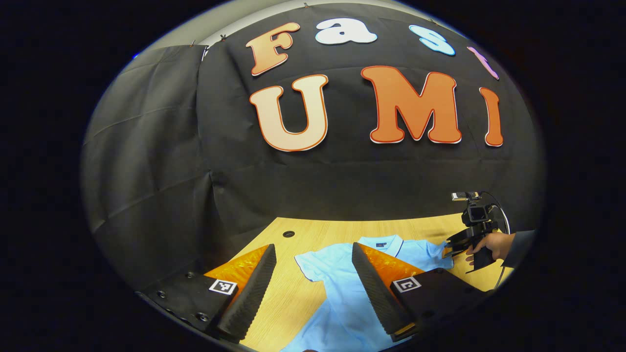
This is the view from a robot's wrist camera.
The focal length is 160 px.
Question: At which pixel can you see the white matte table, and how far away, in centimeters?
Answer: white matte table not visible

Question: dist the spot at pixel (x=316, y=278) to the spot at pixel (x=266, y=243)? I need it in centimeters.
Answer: 29.2 cm

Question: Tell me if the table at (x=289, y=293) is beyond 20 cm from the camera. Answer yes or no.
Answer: yes

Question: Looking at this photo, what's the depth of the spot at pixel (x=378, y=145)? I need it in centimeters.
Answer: 48.5 cm

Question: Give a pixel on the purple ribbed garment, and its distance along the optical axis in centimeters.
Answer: no purple ribbed garment in this image

